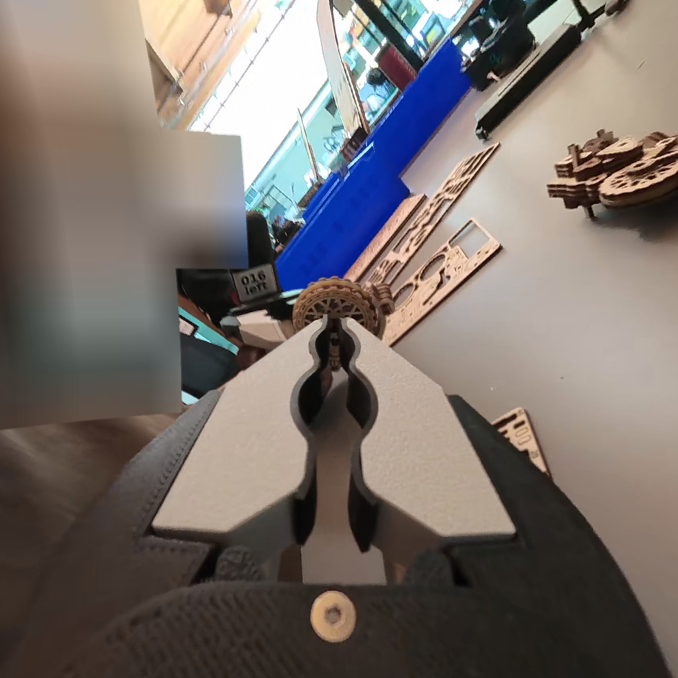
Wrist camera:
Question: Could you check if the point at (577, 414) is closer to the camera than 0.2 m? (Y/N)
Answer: Y

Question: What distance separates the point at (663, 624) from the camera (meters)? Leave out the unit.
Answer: 0.098

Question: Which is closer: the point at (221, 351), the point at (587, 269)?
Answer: point at (587, 269)

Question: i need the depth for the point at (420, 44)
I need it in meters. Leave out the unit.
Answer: 4.523

